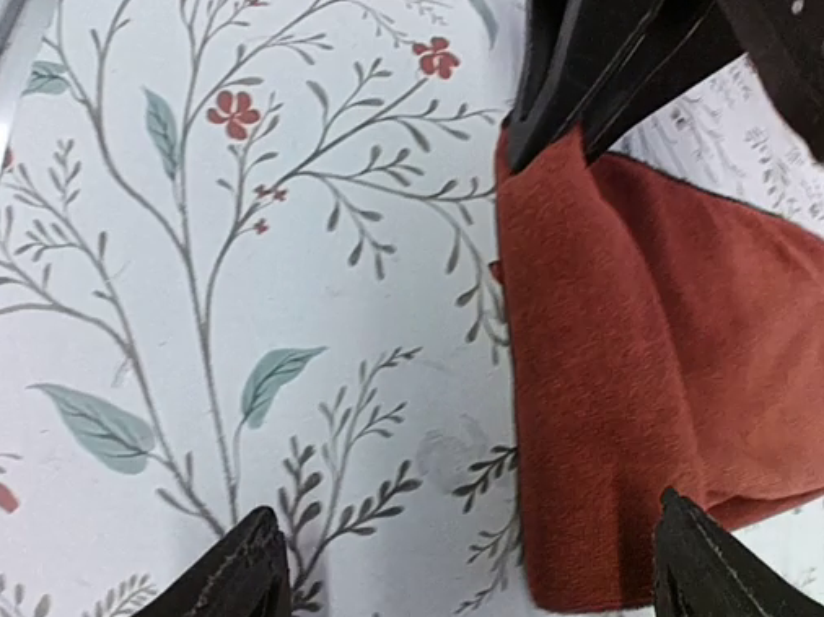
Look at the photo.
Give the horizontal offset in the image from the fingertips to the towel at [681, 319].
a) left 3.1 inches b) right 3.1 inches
b
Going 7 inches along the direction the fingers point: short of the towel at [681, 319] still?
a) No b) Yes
a
